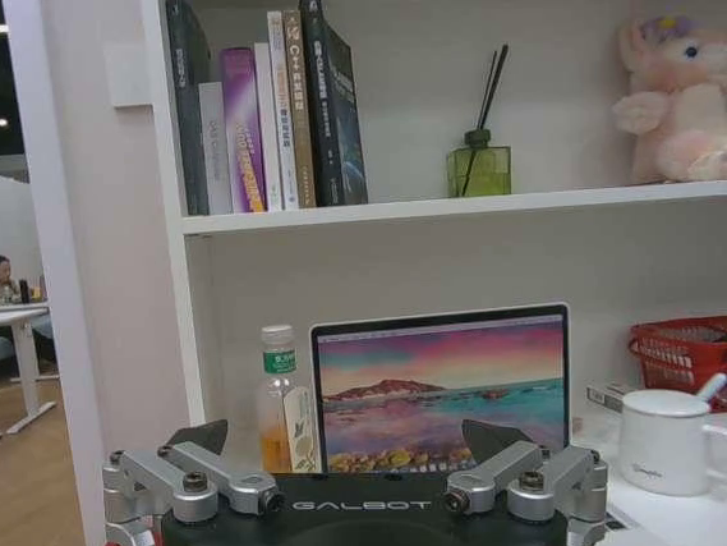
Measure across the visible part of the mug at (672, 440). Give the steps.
Real size: about 11.4 cm
Opposite edges: (672, 391), (672, 494)
Size in the image = 494 - 391 = 103 px
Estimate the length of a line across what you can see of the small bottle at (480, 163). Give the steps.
Real size: about 10.0 cm
Opposite edges: (447, 163), (510, 163)
Size in the image = 510 - 447 = 63 px
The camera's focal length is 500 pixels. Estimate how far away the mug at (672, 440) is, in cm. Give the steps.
Distance = focal length * real size / size in the image = 500 * 11.4 / 103 = 55.3 cm
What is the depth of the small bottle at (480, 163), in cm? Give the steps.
Distance = focal length * real size / size in the image = 500 * 10.0 / 63 = 79.4 cm
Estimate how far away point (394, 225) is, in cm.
83.4
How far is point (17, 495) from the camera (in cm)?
234.0
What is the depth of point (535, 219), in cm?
77.2
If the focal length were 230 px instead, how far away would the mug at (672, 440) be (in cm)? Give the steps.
Distance = focal length * real size / size in the image = 230 * 11.4 / 103 = 25.5 cm
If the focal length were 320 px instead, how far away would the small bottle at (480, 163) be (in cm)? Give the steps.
Distance = focal length * real size / size in the image = 320 * 10.0 / 63 = 50.8 cm
